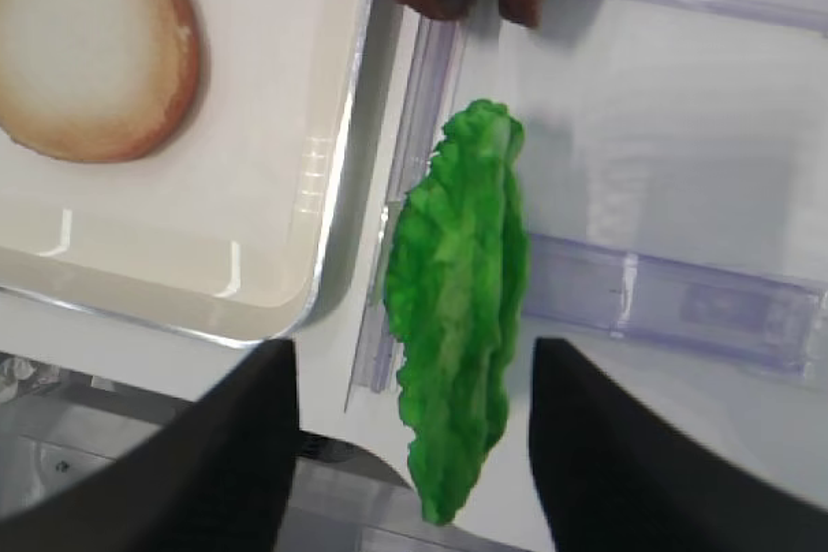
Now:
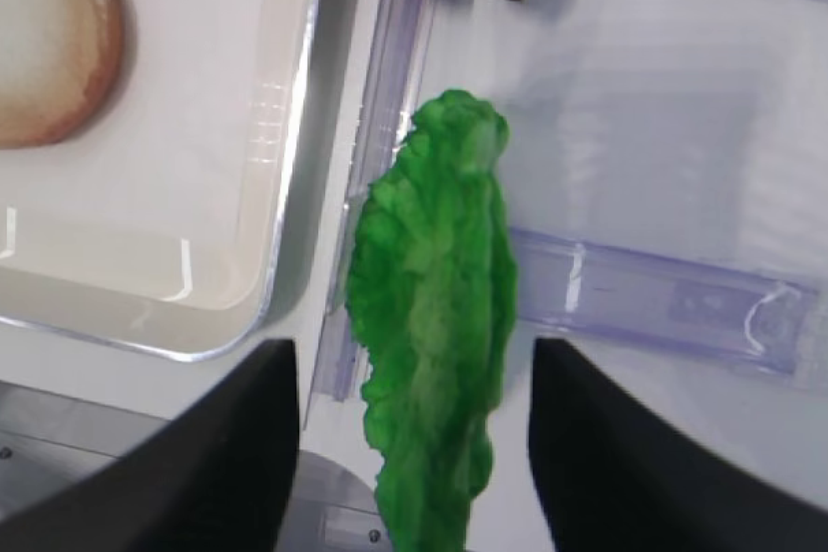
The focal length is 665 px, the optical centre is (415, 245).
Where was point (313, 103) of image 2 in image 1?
[359, 123]
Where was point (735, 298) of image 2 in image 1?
[744, 300]
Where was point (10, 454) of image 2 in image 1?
[66, 467]
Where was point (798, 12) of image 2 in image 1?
[792, 40]
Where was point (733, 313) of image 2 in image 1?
[742, 315]
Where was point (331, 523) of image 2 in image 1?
[366, 544]
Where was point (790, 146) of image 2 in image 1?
[789, 160]
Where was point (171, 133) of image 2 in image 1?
[235, 149]
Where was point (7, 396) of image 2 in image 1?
[67, 412]
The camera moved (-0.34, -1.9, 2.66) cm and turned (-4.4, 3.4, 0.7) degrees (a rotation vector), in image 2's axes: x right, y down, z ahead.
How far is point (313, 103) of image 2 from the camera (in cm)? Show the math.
Same point in image 1: (359, 123)
Lens distortion: small
Without the rotation = (359, 123) rotated by (4.4, -3.4, -0.7) degrees = (316, 69)
Shift in y = 69 − 103 = -34 px
Pixels from centre = 69 − 245 = -176 px
Depth = (focal length × move down − pixels from centre × move ahead) / shift = (665 × (-1.9) − (-176) × 2.66) / (-34) = (-1263.5 − (-468.16)) / (-34) = -795.34 / (-34) = 23.4 cm
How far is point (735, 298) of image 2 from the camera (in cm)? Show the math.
Same point in image 1: (744, 300)
Lens distortion: small
Without the rotation = (744, 300) rotated by (4.4, -3.4, -0.7) degrees = (696, 244)
Shift in y = 244 − 298 = -54 px
Pixels from centre = 244 − 245 = -1 px
Depth = (focal length × move down − pixels from centre × move ahead) / shift = (665 × (-1.9) − (-1) × 2.66) / (-54) = (-1263.5 − (-2.66)) / (-54) = -1260.84 / (-54) = 23.3 cm
